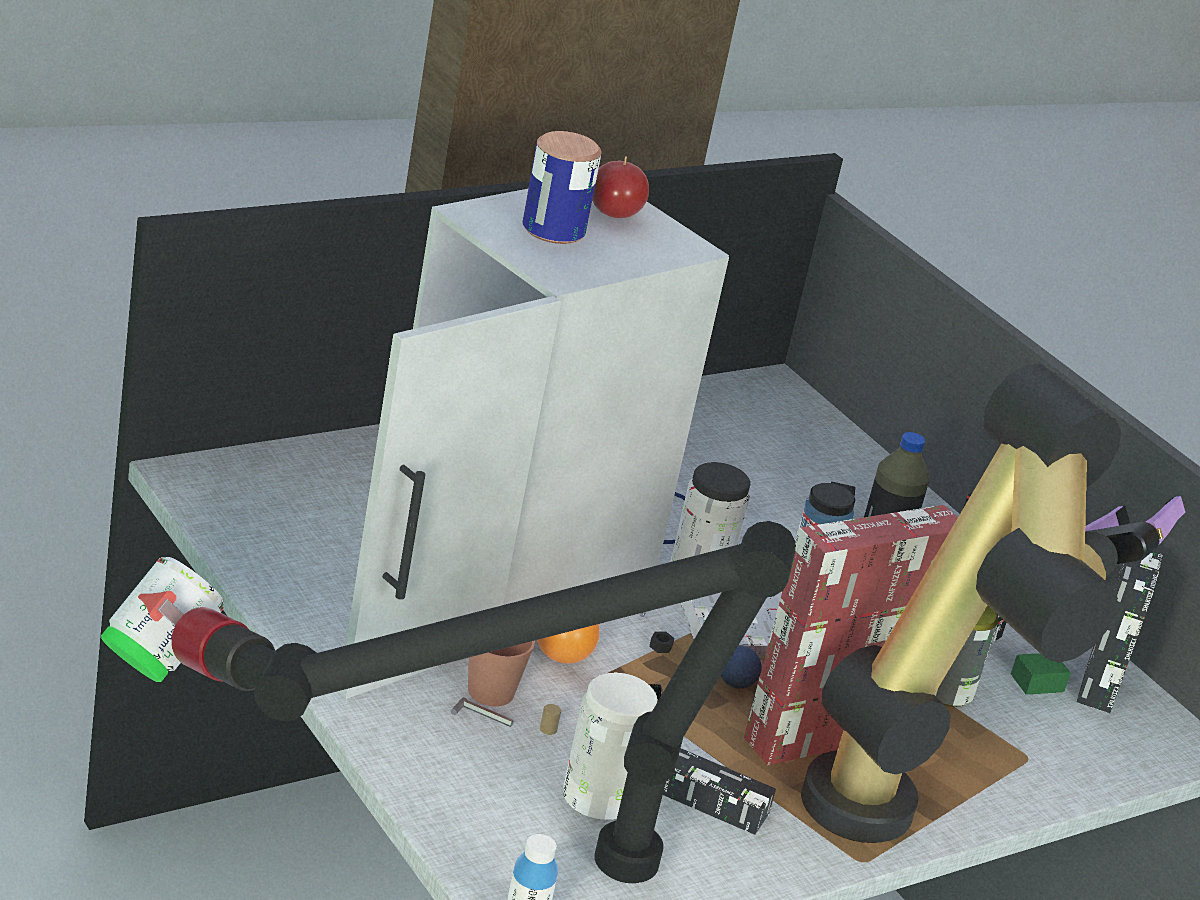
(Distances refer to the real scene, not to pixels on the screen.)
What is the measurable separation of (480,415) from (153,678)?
0.449 meters

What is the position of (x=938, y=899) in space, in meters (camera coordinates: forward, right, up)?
(3.456, 0.491, -0.653)

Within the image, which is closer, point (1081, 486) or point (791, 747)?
point (1081, 486)

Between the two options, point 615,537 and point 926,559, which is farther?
point 615,537

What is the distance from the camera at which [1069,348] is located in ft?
17.141

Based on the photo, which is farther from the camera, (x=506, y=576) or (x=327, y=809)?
(x=327, y=809)

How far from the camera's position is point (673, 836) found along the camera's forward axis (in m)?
2.591

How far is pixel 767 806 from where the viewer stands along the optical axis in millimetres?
2624

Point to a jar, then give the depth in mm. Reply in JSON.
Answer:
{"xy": [604, 743], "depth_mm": 2534}

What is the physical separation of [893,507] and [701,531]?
0.972 feet

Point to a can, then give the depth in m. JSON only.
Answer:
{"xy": [561, 187], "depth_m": 2.674}

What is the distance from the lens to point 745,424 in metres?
3.406

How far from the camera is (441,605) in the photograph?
272.1 centimetres

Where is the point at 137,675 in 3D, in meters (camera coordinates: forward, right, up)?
(3.233, -0.628, -0.306)

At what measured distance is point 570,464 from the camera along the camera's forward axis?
9.071ft

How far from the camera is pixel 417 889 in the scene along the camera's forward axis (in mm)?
3354

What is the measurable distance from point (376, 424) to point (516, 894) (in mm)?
980

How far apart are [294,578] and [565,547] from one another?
0.333 meters

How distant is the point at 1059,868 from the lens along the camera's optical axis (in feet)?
10.583
